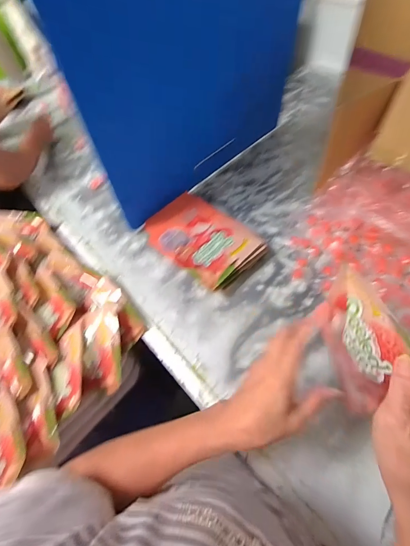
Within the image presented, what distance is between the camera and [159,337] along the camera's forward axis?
586mm

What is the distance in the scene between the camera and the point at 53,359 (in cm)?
58.8

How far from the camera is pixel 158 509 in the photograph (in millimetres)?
282

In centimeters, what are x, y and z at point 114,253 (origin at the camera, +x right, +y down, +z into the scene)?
(-21.9, -5.3, 70.6)

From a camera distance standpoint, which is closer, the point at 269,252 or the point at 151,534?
the point at 151,534

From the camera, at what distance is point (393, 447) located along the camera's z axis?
27.3 cm

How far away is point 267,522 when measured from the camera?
15.57 inches

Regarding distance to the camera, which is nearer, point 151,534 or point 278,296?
point 151,534

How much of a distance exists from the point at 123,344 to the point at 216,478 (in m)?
0.281

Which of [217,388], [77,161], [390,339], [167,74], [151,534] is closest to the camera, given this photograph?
[151,534]

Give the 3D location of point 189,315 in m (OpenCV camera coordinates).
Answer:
(-0.030, 0.082, 0.603)

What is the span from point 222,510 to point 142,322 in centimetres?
35.9

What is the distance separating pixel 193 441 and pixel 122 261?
1.479ft

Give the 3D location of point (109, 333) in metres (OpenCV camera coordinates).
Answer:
(-0.184, 0.111, 0.580)

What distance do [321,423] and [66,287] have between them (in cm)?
54.2

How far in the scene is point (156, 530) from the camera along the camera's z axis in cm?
26.0

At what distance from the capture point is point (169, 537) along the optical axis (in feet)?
0.840

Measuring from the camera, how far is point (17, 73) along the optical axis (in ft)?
4.319

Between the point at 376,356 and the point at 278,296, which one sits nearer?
the point at 376,356

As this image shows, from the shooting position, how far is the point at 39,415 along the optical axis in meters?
0.535

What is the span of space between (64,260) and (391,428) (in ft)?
2.116

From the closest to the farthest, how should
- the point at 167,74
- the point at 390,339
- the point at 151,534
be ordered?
1. the point at 151,534
2. the point at 390,339
3. the point at 167,74

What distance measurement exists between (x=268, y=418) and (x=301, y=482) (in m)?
0.211
